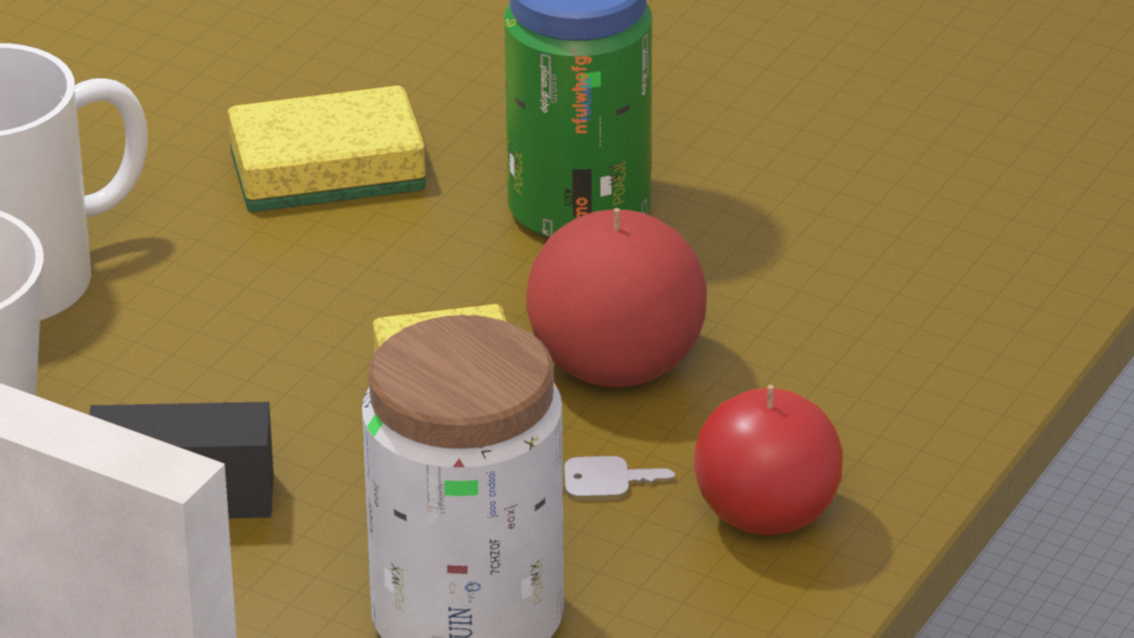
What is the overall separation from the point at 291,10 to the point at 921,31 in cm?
31.7

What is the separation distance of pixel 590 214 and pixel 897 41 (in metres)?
0.30

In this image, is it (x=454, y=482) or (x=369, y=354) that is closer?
(x=454, y=482)

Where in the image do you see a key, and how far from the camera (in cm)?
(606,478), 175.9 cm

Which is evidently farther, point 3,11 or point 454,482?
point 3,11

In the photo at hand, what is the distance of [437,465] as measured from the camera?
1.59 m

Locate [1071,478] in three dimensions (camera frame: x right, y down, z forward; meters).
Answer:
(0.342, 0.108, 2.796)

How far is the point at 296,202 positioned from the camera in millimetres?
1931

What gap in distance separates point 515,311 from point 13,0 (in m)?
0.38

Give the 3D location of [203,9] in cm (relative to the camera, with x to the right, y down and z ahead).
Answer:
(-18.3, -15.6, 207.9)

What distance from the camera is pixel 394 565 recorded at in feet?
5.37

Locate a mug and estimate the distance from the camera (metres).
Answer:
[55,163], 1.824 metres

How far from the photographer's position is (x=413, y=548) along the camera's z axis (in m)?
1.62

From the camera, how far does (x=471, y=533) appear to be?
1613 mm

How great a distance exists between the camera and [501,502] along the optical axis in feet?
5.27

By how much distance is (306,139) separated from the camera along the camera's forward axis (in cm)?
193.3

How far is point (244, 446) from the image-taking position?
1.72 meters

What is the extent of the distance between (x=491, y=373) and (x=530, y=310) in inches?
7.51

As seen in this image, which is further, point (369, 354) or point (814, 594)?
point (369, 354)
